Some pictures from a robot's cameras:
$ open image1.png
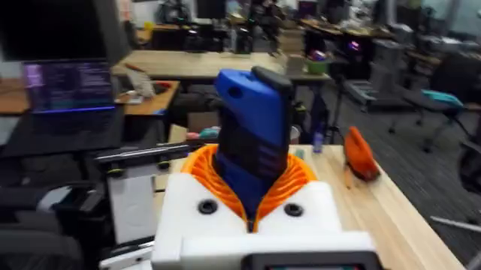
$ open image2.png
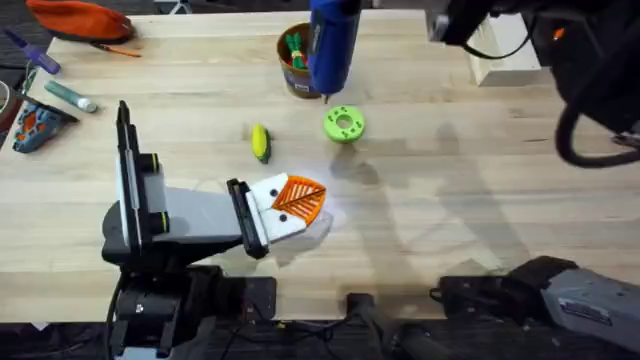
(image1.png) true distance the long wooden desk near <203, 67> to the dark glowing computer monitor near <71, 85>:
1.39 metres
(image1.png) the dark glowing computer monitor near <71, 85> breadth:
0.19 metres
